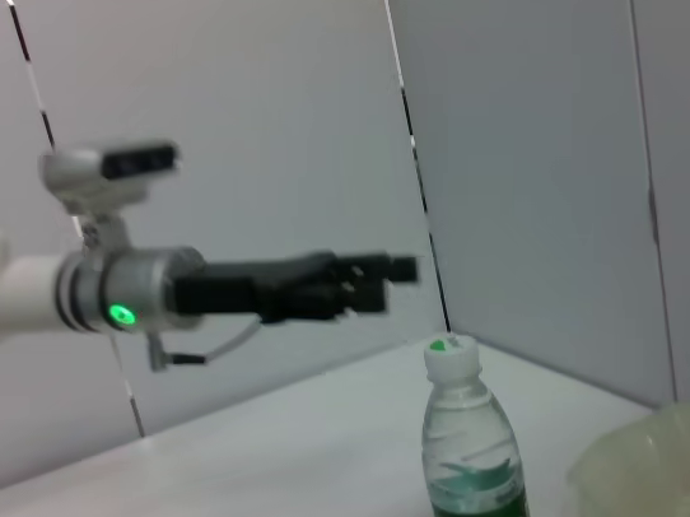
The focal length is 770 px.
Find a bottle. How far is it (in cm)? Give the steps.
Location: (479, 488)
Opposite edges: (423, 468), (518, 452)
Size in pixels = sqrt((518 - 423)^2 + (468 - 452)^2) = 96 px
True size: about 5.7 cm
Depth = focal length * true size / size in pixels = 770 * 5.7 / 96 = 45.7 cm
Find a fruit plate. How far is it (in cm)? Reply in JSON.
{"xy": [624, 475], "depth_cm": 54.4}
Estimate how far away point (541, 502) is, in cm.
59.5
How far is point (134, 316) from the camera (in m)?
0.519
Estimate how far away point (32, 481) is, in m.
0.810
